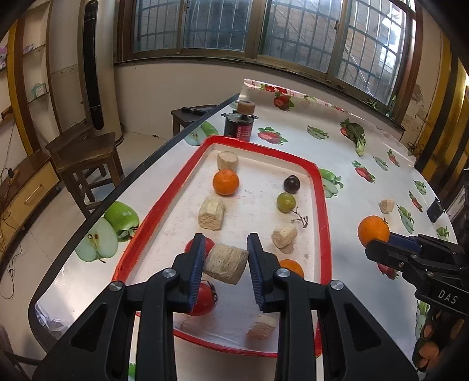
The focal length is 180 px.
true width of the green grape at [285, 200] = 3 centimetres
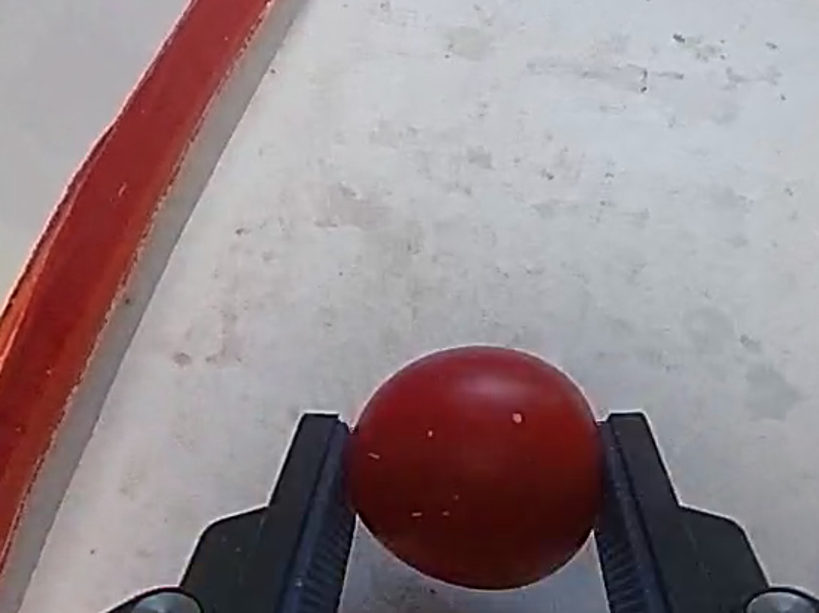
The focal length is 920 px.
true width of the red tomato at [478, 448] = 3 centimetres
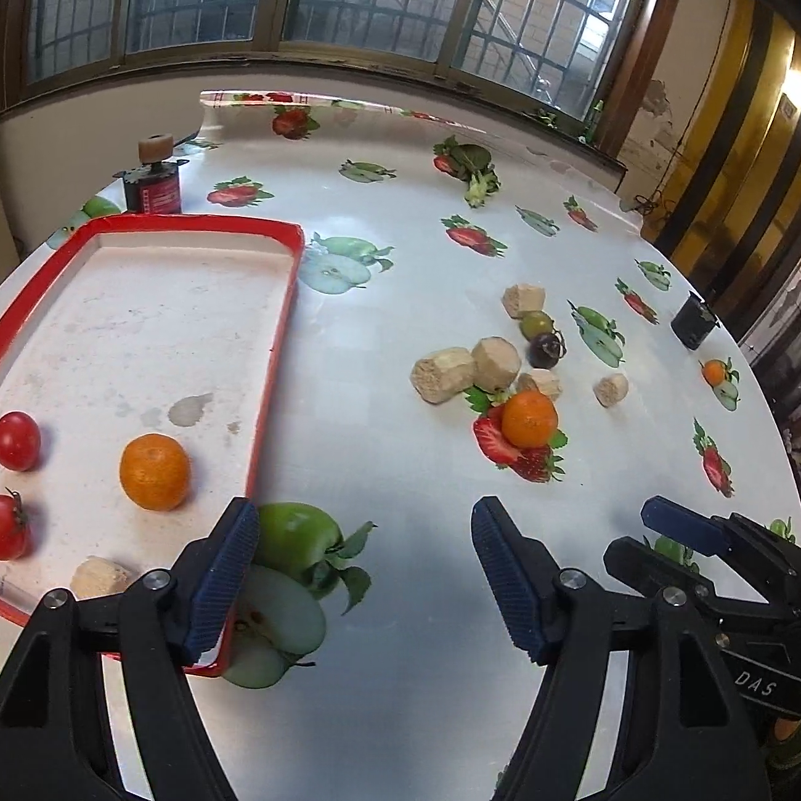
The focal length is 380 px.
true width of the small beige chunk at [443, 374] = 3 centimetres
